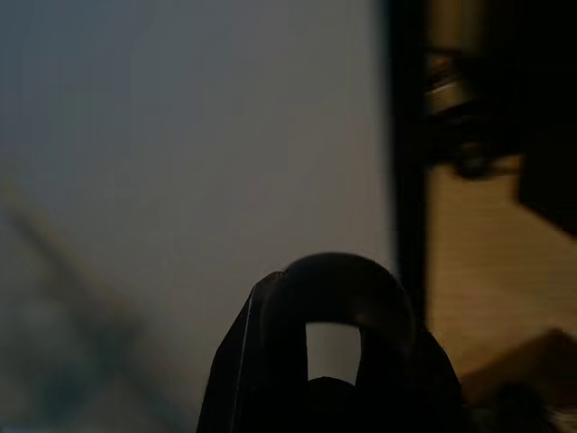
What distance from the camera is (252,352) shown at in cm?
7.0

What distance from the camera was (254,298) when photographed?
3.23 inches

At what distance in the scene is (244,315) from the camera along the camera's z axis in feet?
0.260

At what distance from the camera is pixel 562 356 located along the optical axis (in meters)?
0.832

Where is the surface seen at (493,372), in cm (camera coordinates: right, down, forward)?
(47.7, 37.1, 84.2)

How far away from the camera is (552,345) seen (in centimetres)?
84.3

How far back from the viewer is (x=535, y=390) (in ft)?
2.671

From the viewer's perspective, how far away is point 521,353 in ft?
2.774

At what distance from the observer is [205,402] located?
6.8cm

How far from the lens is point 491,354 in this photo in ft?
2.816
